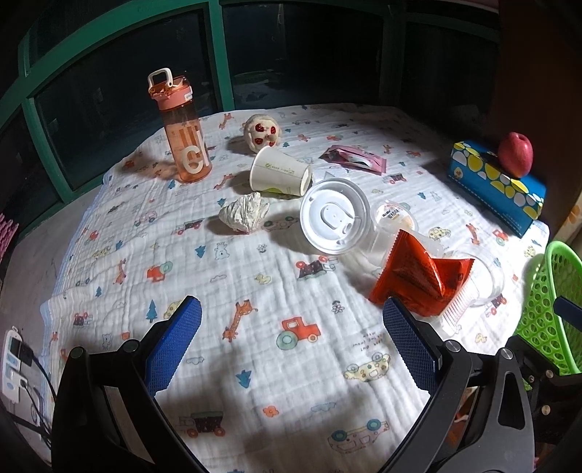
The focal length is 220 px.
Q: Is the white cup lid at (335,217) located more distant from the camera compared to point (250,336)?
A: Yes.
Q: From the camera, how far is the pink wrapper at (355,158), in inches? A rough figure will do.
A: 16 in.
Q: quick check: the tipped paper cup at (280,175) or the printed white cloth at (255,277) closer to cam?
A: The printed white cloth.
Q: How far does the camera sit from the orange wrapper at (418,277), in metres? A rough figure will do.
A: 0.19 m.
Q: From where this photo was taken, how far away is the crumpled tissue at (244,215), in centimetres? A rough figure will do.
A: 28 cm.
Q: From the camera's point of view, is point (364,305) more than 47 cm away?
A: No.
